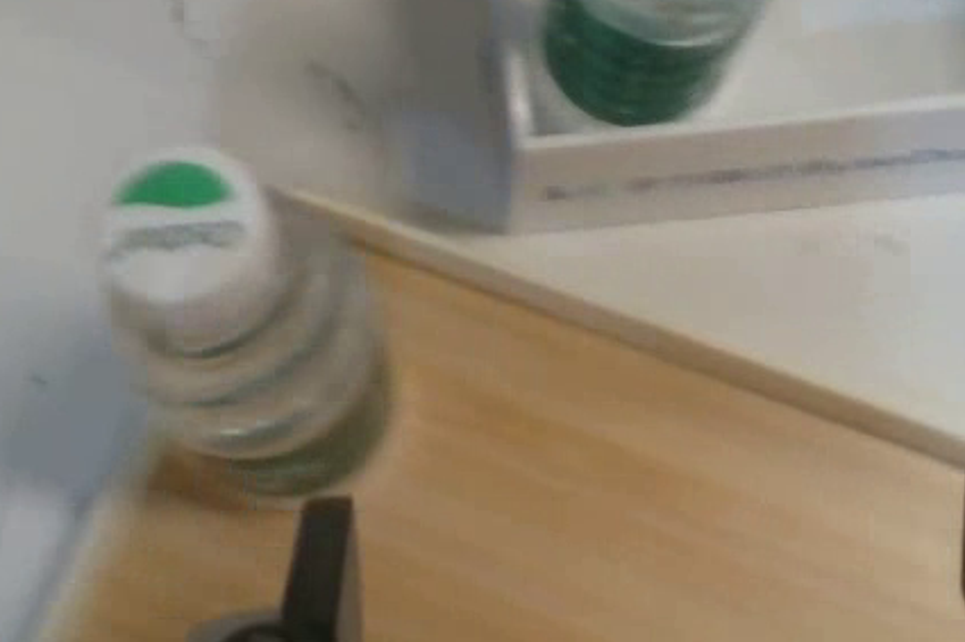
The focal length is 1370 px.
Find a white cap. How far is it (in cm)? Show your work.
Location: (191, 241)
Edges: (193, 148), (193, 348)
Size in pixels = 348 - 148 = 200 px
True size: about 3.9 cm
Distance from the camera = focal length * true size / size in pixels = 1370 * 3.9 / 200 = 26.7 cm
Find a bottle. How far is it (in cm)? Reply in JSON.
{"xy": [244, 316], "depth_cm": 26.3}
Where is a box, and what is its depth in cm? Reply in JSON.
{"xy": [938, 41], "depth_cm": 45.6}
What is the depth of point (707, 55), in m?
0.369
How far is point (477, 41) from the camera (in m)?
0.462
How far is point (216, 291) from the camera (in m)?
0.247
